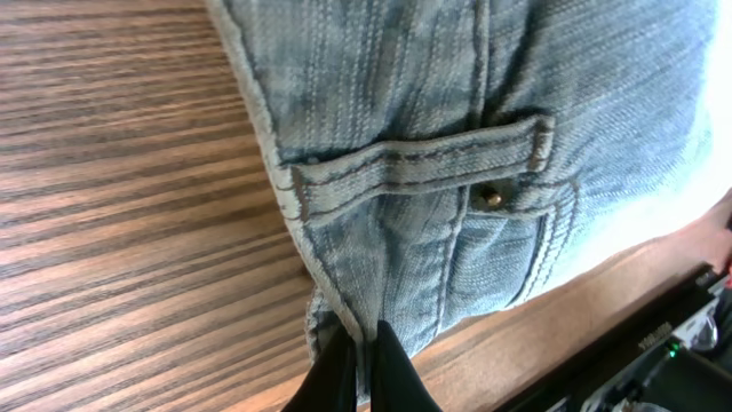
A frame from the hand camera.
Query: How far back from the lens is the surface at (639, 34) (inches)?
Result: Its depth is about 5 in.
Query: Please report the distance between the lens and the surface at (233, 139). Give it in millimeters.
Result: About 94 mm from the camera.
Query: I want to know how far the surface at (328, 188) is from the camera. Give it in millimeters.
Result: The camera is 101 mm from the surface at (328, 188).
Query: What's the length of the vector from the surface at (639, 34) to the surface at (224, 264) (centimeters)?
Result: About 16 cm.
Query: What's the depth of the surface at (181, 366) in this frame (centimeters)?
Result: I'd estimate 11 cm.
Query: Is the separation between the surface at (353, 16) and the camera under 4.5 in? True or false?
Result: true
